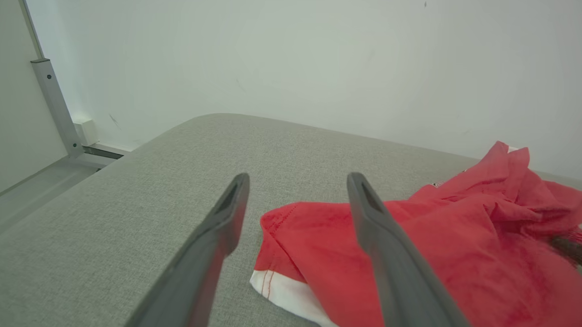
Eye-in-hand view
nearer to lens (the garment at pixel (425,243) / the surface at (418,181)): the garment at pixel (425,243)
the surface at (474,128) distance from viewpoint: 56.4cm
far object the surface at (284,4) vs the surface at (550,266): the surface at (284,4)
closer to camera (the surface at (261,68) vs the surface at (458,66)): the surface at (458,66)
